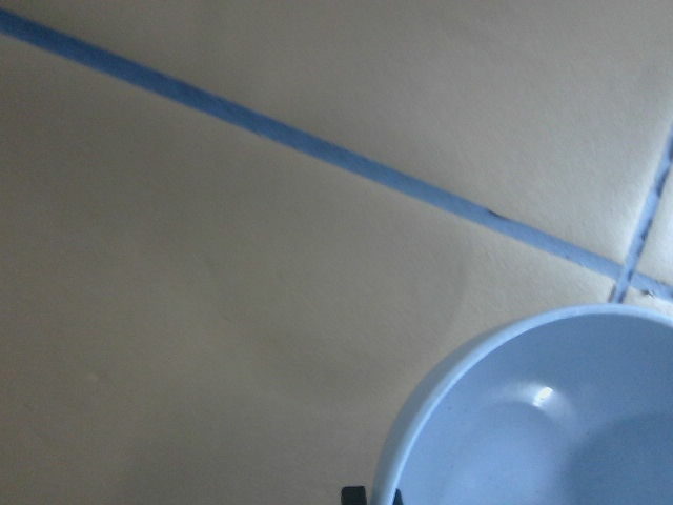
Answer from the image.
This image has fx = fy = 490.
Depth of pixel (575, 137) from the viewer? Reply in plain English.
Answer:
Measured from the camera, pixel (575, 137) is 27 cm away.
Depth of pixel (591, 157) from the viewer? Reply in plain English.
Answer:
Measured from the camera, pixel (591, 157) is 27 cm away.
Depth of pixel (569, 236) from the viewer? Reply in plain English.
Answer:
Measured from the camera, pixel (569, 236) is 27 cm away.
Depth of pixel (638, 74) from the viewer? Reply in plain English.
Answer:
Measured from the camera, pixel (638, 74) is 28 cm away.
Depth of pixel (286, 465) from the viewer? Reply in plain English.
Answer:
Measured from the camera, pixel (286, 465) is 24 cm away.
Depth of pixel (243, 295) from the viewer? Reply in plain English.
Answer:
Measured from the camera, pixel (243, 295) is 23 cm away.
